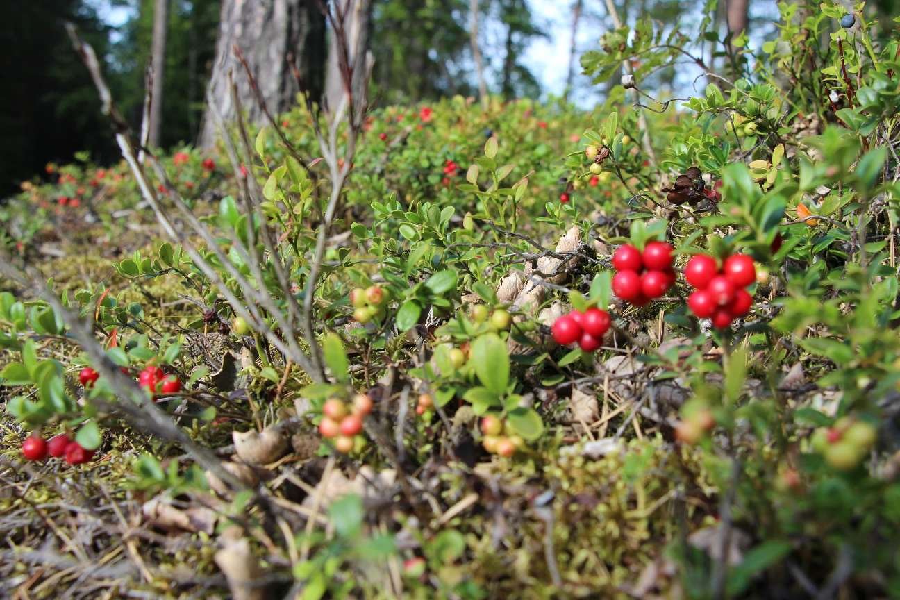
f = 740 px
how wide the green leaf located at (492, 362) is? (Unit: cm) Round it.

Roughly 1 cm.

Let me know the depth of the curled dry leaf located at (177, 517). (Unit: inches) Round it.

8 in, roughly.

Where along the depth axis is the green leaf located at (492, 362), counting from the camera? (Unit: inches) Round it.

Around 8 in.

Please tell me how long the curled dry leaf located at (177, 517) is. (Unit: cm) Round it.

Around 2 cm, longest side.

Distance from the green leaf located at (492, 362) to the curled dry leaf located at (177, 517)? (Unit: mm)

It comes to 102 mm.

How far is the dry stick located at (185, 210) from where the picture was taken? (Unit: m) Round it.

Its depth is about 0.22 m.

